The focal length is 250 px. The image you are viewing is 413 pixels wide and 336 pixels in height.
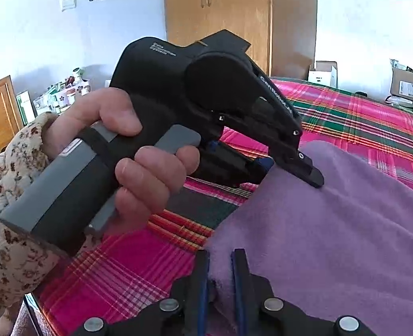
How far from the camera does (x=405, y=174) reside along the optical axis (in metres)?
0.251

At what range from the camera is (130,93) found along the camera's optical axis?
0.146 meters

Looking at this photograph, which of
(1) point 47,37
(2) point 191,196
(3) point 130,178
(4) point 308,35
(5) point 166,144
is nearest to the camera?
(3) point 130,178

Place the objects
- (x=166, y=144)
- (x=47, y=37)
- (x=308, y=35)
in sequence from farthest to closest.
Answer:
(x=308, y=35) > (x=47, y=37) > (x=166, y=144)

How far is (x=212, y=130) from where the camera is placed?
16.1 cm

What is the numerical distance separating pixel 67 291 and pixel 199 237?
0.391 ft

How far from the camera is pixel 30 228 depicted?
3.45 inches

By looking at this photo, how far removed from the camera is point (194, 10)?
1.245m

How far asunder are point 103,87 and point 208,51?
4.836 ft

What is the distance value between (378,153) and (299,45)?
119.0 centimetres

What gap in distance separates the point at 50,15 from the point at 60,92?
0.509 metres

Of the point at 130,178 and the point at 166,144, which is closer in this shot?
the point at 130,178

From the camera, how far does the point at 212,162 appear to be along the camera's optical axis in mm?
213

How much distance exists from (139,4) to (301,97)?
54.41 inches

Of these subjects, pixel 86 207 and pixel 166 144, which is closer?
pixel 86 207

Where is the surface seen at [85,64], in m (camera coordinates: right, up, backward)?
(-0.725, 0.626, -1.243)

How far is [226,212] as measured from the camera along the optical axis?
21.8 cm

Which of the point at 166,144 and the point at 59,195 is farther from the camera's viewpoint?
the point at 166,144

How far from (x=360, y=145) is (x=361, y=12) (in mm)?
1339

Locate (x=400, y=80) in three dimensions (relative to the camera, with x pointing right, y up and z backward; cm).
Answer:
(102.1, 50.2, -94.4)

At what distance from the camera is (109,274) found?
0.548ft

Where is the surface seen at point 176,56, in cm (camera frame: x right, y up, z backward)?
(-1.9, 6.9, -14.0)

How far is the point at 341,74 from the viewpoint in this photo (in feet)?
4.317
